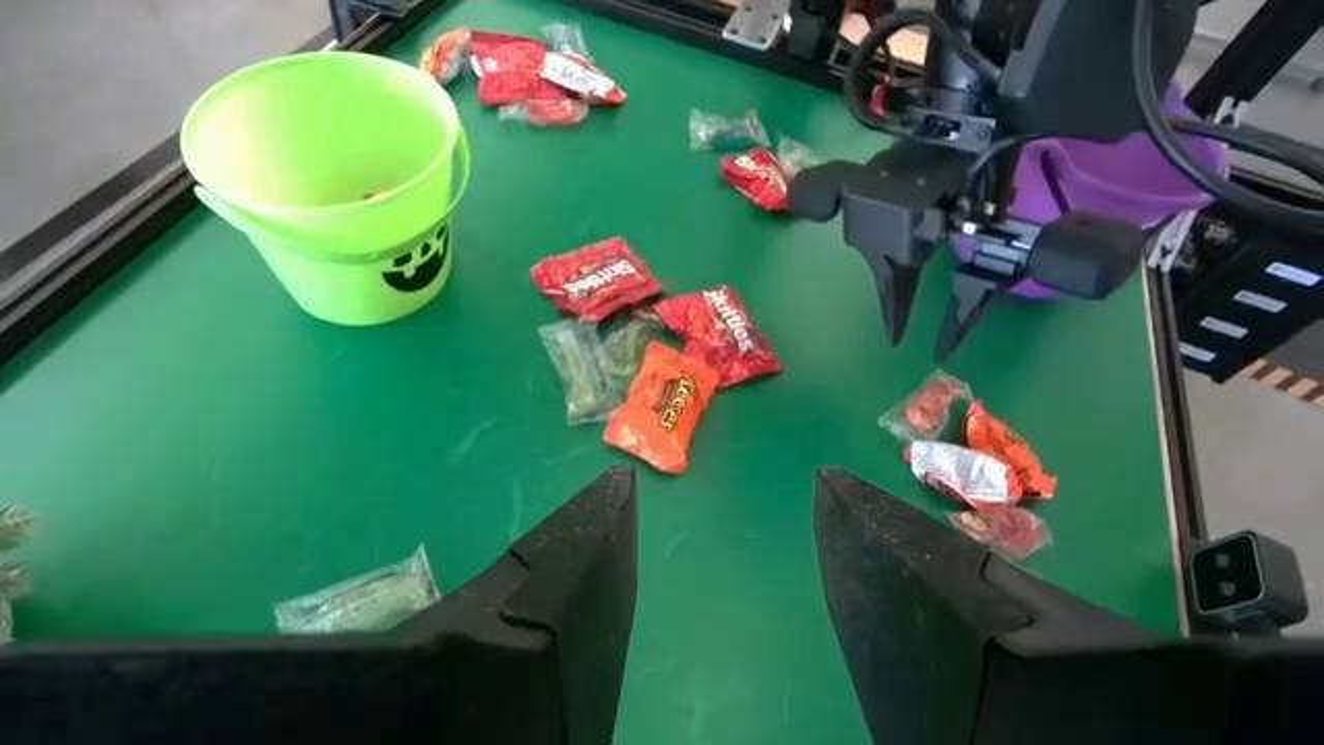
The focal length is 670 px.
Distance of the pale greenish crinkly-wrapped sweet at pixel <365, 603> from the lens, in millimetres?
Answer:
344 millimetres
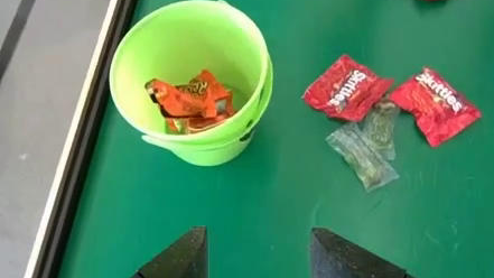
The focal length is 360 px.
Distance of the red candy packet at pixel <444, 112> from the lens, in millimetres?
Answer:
389 millimetres
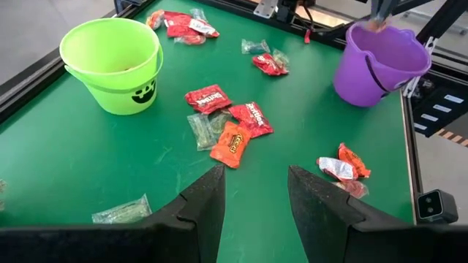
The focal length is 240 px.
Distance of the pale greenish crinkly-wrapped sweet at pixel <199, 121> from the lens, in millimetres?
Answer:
442 millimetres
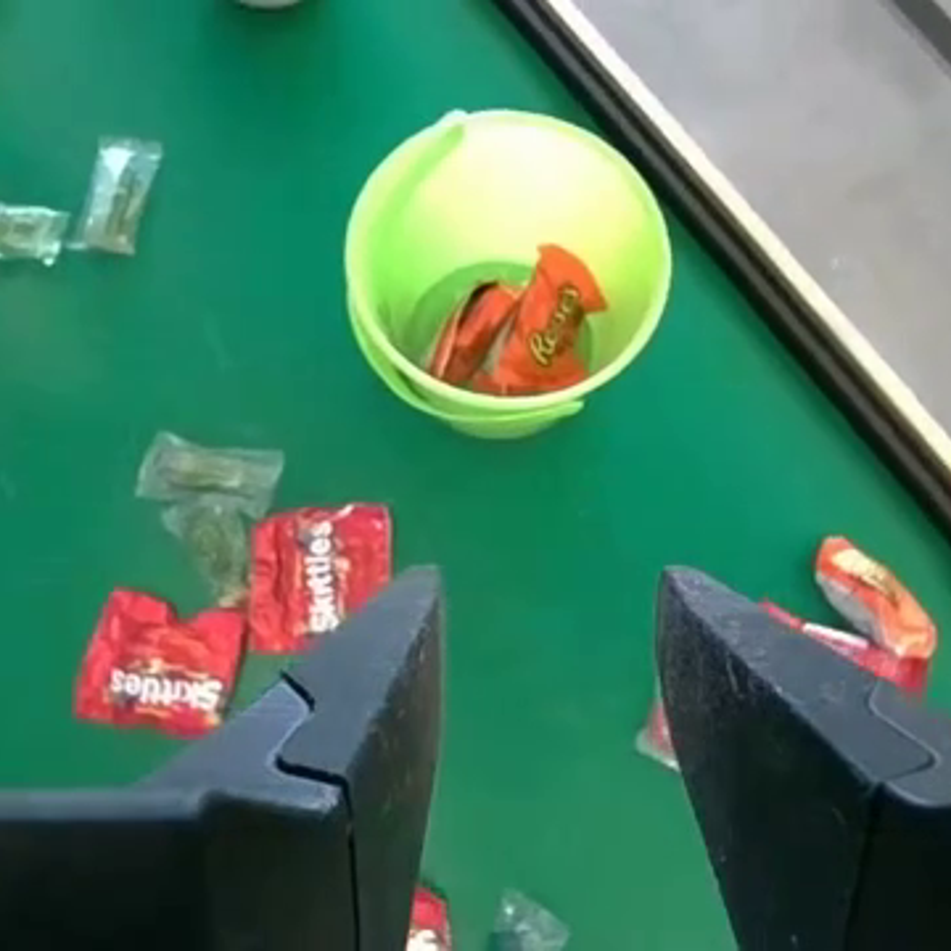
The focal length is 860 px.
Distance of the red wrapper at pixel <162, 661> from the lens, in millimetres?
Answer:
441 millimetres
